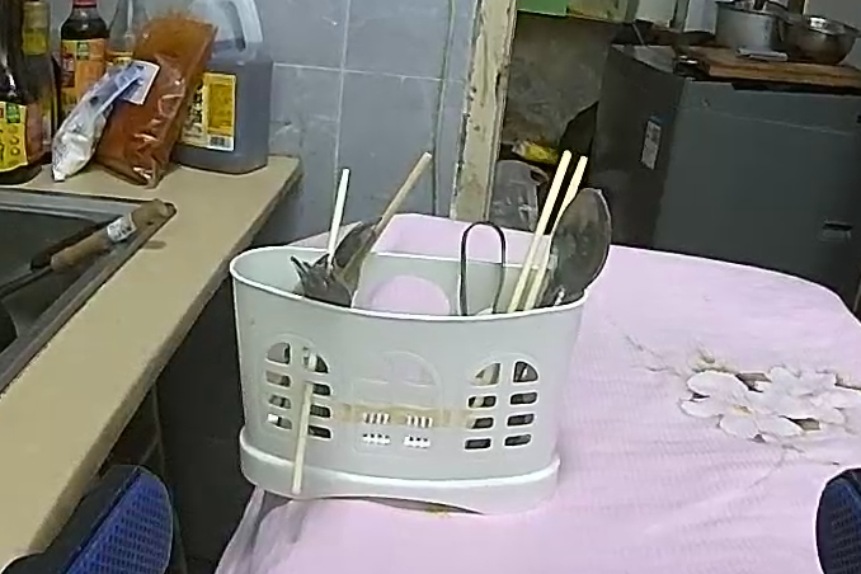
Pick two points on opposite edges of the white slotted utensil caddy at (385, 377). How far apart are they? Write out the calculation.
Physical size ≈ 17.4 cm
Edges: (241, 364), (563, 393)
Size in the image = √((563 − 241)² + (393 − 364)²) = 323 px
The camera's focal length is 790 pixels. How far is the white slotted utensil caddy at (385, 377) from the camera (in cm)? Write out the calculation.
Depth = focal length × physical size / size in the image = 790 × 17.4 / 323 = 42.6 cm
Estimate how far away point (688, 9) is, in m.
2.114
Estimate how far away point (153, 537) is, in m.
0.102
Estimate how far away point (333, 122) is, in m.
0.986
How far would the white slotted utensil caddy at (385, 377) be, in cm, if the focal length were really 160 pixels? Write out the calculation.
Depth = focal length × physical size / size in the image = 160 × 17.4 / 323 = 8.6 cm
